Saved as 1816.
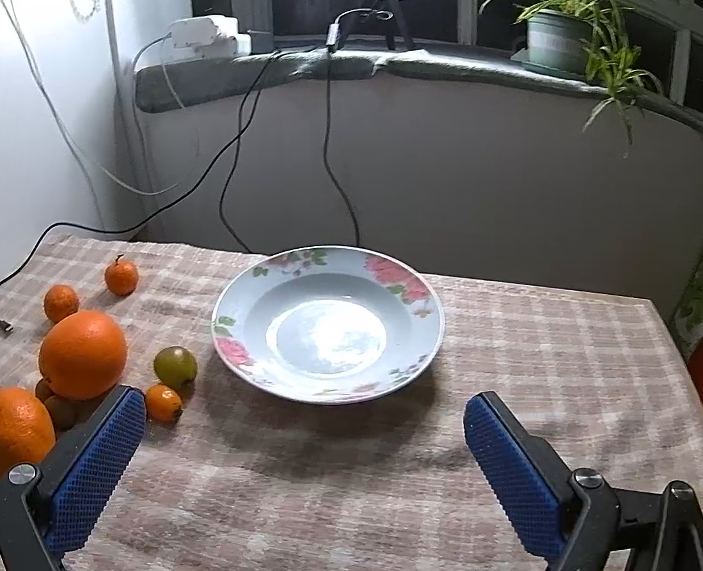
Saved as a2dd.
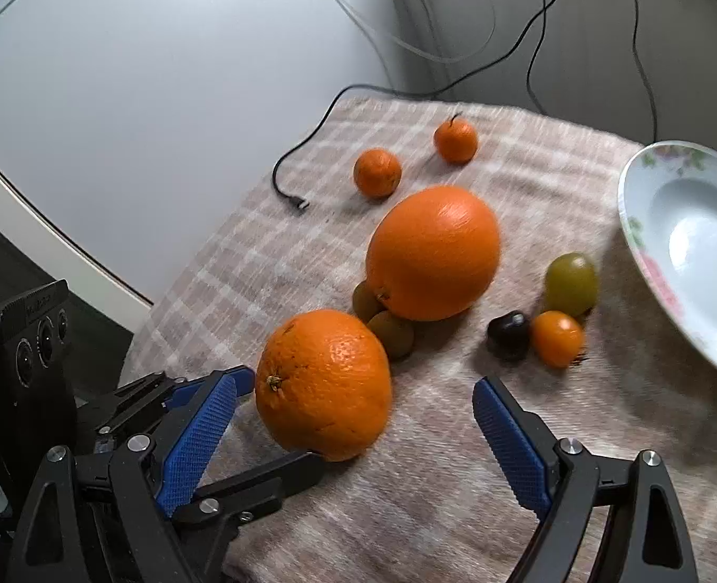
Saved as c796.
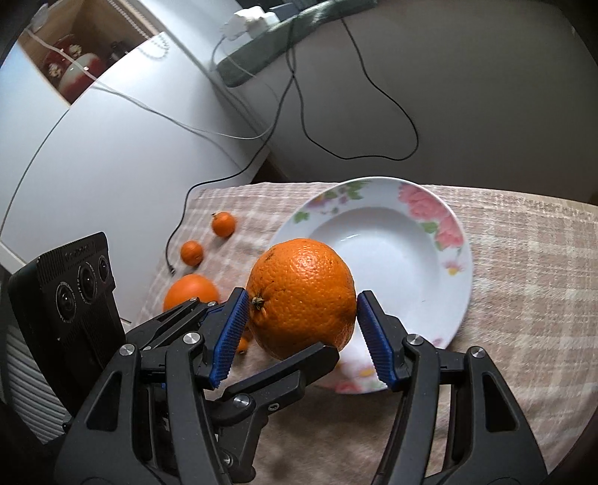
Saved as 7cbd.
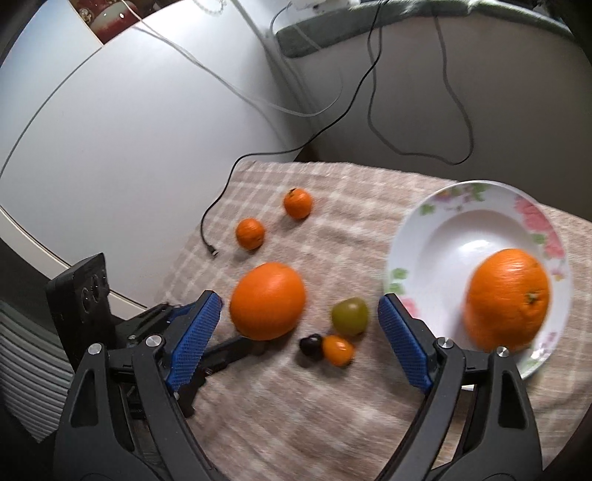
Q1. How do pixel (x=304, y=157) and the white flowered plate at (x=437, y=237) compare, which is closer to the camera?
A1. The white flowered plate at (x=437, y=237).

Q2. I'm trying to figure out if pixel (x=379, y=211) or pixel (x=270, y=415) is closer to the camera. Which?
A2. Pixel (x=270, y=415).

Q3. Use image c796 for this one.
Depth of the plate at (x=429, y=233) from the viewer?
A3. 15.6 centimetres.

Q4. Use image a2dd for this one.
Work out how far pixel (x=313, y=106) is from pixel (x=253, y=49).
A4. 11.9 centimetres.

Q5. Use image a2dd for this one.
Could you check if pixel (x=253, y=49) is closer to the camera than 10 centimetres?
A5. No.

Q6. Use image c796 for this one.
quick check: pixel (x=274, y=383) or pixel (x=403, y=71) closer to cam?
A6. Pixel (x=274, y=383).

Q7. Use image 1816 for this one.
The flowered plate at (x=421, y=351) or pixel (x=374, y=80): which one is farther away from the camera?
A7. Pixel (x=374, y=80).

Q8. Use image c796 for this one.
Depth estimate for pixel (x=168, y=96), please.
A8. 41.2 centimetres.

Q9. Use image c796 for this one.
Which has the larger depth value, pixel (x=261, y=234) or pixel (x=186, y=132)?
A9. Pixel (x=186, y=132).

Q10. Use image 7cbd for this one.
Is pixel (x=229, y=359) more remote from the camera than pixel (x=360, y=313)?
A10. No.

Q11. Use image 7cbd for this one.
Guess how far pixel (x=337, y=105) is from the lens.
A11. 49.9 centimetres.

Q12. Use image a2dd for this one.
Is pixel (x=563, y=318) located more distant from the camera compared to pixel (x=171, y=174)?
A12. No.

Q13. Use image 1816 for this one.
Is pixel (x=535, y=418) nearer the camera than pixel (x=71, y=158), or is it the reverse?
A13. Pixel (x=535, y=418).

